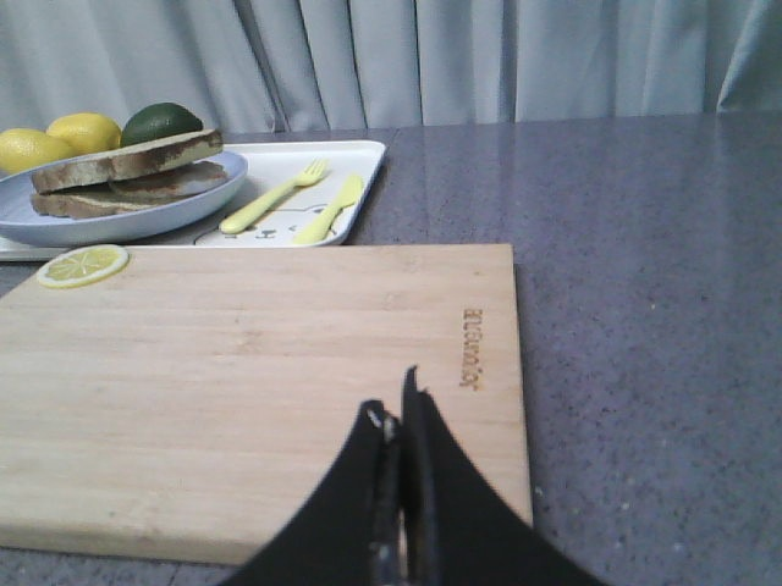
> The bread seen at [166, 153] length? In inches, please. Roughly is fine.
6 in
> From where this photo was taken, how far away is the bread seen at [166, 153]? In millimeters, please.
465 mm
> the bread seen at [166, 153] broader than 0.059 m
no
